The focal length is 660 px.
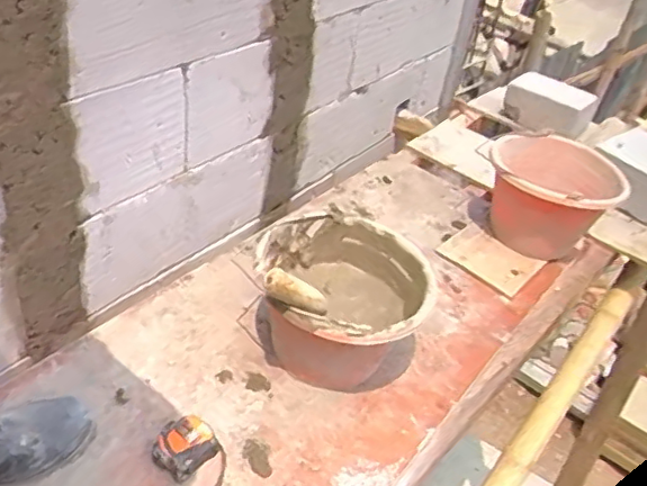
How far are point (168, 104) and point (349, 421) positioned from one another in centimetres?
59.2

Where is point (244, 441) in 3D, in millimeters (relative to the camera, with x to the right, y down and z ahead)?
(-102, 258, 860)

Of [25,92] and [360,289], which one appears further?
[360,289]

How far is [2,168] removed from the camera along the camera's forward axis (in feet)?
2.905

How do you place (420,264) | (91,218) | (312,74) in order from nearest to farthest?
1. (420,264)
2. (91,218)
3. (312,74)

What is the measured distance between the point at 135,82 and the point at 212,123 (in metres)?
0.208

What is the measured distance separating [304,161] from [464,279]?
53.0 centimetres

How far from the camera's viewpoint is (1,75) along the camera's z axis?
0.832 meters

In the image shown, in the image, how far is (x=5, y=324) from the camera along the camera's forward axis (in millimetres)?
1010

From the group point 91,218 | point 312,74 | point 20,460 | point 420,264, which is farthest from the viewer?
point 312,74

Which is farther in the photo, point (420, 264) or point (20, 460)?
point (420, 264)

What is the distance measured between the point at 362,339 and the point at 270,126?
0.702 m

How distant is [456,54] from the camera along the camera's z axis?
228.8 centimetres

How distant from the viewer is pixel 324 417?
35.75 inches

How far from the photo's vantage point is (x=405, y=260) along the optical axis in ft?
3.247

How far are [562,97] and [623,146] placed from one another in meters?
0.300

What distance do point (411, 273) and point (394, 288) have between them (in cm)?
4.0

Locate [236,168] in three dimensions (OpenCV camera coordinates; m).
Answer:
(-0.176, -0.152, 1.343)

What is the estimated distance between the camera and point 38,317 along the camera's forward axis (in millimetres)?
1063

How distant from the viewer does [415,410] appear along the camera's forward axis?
3.170ft

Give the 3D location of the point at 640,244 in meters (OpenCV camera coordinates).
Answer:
(0.736, 0.004, 1.550)

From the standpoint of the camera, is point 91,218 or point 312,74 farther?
point 312,74

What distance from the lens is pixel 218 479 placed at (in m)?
0.805
